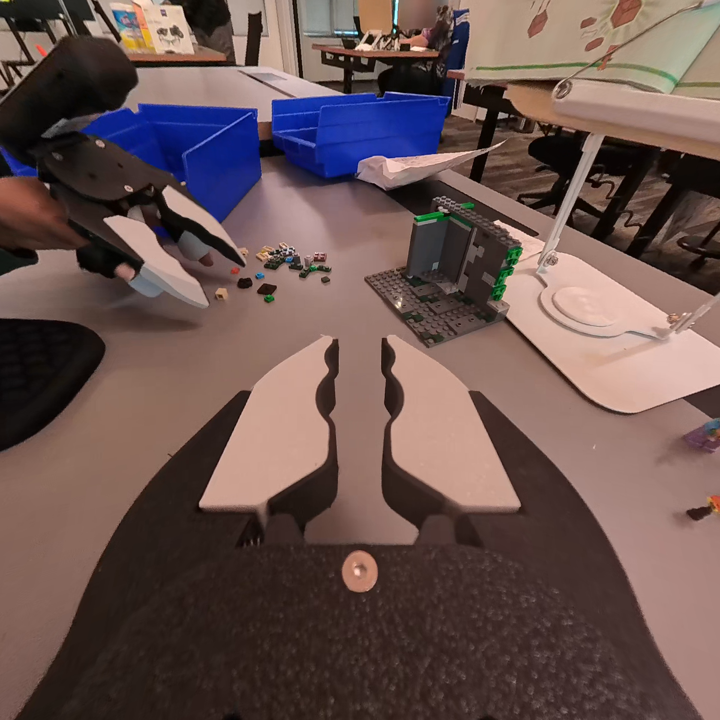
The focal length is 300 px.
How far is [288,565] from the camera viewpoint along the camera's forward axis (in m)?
0.050

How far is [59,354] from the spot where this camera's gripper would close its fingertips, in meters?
0.259

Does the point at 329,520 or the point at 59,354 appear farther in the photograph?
the point at 59,354

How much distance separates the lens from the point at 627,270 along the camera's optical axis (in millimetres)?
384

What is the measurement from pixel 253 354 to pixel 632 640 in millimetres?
268

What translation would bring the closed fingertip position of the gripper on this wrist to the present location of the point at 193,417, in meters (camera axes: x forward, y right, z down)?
(0.082, -0.125, 0.052)

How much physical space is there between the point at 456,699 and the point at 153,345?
31.7cm

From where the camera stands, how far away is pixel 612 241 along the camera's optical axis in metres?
1.950

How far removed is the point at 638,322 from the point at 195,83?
1.460 metres

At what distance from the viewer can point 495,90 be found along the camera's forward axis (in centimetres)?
174.4

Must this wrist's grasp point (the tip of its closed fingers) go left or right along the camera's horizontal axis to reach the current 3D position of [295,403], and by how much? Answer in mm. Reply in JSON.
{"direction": "left", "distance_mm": 19}

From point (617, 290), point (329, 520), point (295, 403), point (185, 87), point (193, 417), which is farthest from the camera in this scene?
point (185, 87)

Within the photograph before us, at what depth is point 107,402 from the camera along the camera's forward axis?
9.20 inches

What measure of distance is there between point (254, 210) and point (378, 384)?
0.390 metres

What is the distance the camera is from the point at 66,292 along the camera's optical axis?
1.070 feet

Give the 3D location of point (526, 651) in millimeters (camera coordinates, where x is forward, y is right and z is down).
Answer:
(41, 23, 40)

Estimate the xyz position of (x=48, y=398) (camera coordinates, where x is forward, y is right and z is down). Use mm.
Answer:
(220, -227, 28)

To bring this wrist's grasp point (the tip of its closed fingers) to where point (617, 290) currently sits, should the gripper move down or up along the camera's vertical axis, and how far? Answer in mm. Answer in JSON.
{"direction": "up", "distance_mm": 70}

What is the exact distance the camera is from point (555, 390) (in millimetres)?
252

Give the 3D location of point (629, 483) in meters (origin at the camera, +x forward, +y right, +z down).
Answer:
(0.201, 0.179, 0.082)

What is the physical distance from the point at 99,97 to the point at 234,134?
302 millimetres

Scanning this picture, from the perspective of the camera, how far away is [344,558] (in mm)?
51

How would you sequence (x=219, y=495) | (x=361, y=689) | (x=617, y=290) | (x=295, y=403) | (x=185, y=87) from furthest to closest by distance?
(x=185, y=87) > (x=617, y=290) > (x=295, y=403) > (x=219, y=495) > (x=361, y=689)

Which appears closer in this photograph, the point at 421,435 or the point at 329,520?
the point at 421,435

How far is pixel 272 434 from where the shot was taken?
0.080 m

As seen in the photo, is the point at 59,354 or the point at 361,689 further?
the point at 59,354

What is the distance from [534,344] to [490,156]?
389.9cm
